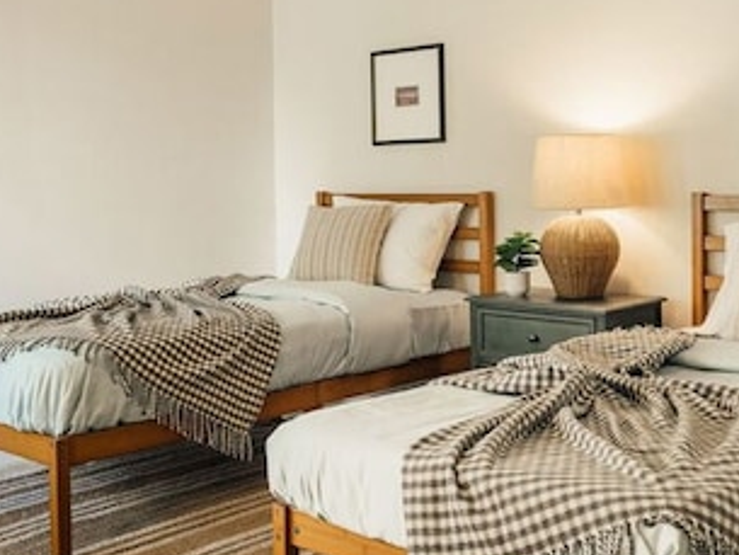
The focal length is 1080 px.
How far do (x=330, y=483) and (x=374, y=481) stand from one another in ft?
0.43

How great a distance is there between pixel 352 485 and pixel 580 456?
0.47 m

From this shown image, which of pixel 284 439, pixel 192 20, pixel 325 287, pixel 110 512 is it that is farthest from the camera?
pixel 192 20

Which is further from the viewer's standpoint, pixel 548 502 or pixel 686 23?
pixel 686 23

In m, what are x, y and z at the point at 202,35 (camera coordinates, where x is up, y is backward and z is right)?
(1.18, -5.18, -0.81)

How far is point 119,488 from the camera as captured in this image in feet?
12.7

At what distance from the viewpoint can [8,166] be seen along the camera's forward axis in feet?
14.9

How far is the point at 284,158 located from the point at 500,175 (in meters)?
1.39

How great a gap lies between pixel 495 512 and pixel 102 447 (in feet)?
5.38

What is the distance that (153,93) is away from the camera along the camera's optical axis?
5.02 meters

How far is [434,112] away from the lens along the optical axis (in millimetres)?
4699

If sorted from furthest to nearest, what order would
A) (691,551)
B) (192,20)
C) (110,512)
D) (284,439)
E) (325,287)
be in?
1. (192,20)
2. (325,287)
3. (110,512)
4. (284,439)
5. (691,551)

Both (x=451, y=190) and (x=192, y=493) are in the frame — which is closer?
(x=192, y=493)

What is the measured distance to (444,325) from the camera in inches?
167

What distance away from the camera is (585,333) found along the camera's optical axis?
367 centimetres

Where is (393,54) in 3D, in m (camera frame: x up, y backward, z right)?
(1.01, -4.83, 0.11)

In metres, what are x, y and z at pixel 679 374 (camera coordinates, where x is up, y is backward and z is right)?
(-0.26, -2.84, 0.82)

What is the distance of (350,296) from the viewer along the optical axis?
13.3 ft

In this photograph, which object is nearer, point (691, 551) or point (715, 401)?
point (691, 551)

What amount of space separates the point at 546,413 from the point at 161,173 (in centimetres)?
319

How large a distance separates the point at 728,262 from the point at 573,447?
1.59 meters

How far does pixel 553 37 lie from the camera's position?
4233 millimetres

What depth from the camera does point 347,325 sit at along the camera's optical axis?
3.88 m
